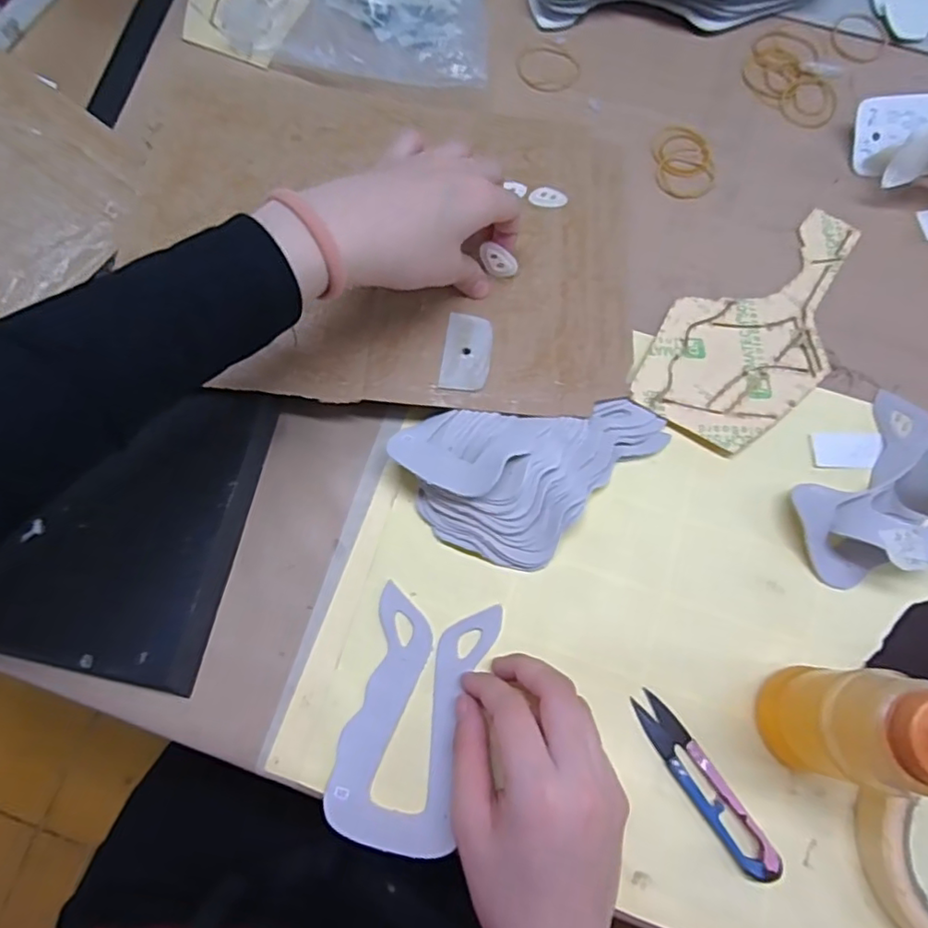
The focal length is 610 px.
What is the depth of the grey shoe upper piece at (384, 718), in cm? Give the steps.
Endpoints: (397, 585), (341, 836)
Actual size ≈ 13.8 cm
Size in the image = √((397 − 341)² + (836 − 585)²) = 257 px
Depth = focal length × actual size / size in the image = 610 × 13.8 / 257 = 32.8 cm
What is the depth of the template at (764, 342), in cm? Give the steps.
Endpoints: (659, 415), (859, 231)
Actual size ≈ 17.8 cm
Size in the image = √((859 − 659)² + (415 − 231)²) = 272 px
Depth = focal length × actual size / size in the image = 610 × 17.8 / 272 = 39.9 cm
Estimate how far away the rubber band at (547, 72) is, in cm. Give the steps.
Endpoints: (516, 68), (579, 68)
Actual size ≈ 4.8 cm
Size in the image = 579 − 516 = 63 px
Depth = focal length × actual size / size in the image = 610 × 4.8 / 63 = 46.5 cm
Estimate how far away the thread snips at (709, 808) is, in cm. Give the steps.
Endpoints: (632, 698), (770, 883)
Actual size ≈ 11.9 cm
Size in the image = √((770 − 632)² + (883 − 698)²) = 231 px
Depth = focal length × actual size / size in the image = 610 × 11.9 / 231 = 31.4 cm
